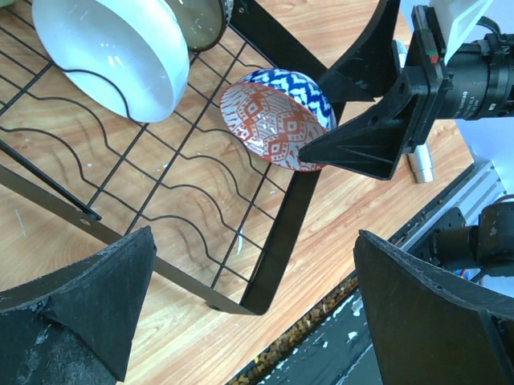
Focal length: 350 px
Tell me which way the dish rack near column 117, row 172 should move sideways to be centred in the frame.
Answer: right
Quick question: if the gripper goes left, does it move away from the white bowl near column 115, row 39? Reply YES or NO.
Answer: NO
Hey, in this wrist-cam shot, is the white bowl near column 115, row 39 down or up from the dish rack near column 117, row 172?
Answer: up
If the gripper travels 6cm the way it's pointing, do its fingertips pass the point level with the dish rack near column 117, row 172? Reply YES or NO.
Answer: NO
